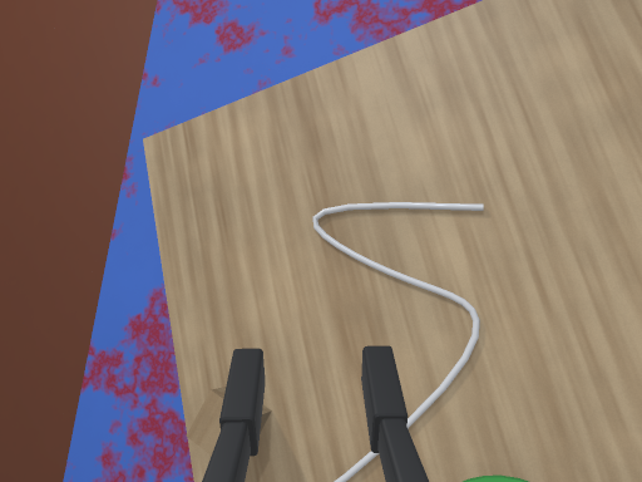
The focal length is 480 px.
Of point (62,449) and point (439,33), which one is farther from the camera?
a. point (439,33) b. point (62,449)
-> b
Report the depth value at point (443,0).
a. 177 millimetres b. 287 millimetres
-> b
Give me the depth of point (336,257).
a. 168 millimetres b. 453 millimetres c. 276 millimetres
-> c
